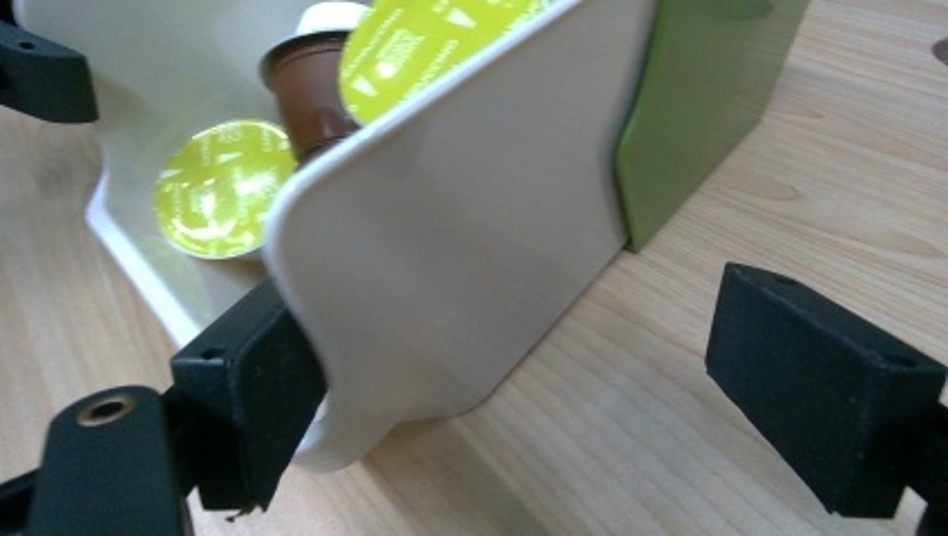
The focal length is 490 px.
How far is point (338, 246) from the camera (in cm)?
7.5
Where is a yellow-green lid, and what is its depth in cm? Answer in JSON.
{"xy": [231, 166], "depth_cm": 16.7}
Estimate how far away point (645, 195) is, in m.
0.163
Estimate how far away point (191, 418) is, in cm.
6.1
